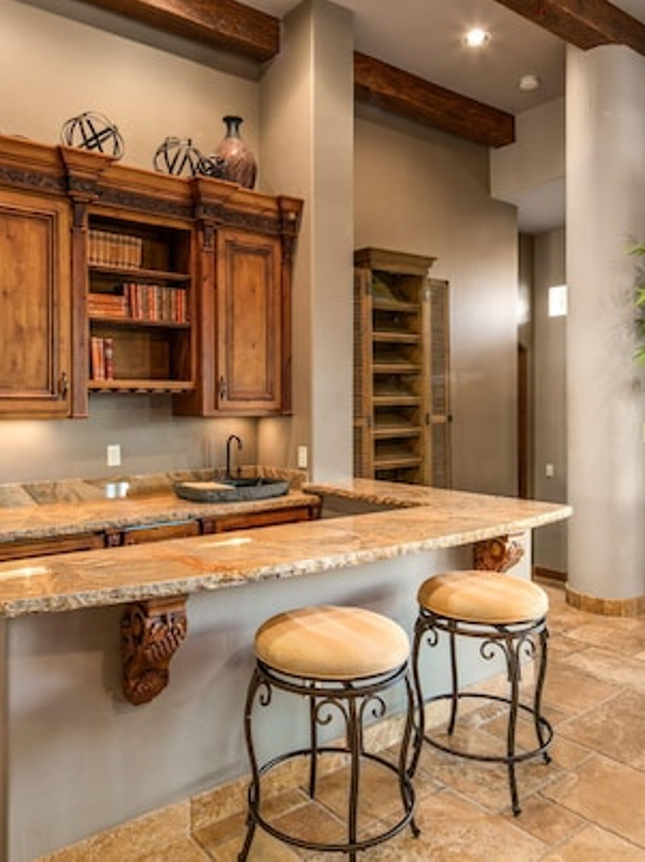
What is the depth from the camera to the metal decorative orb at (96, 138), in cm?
380.3
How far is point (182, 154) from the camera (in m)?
4.121
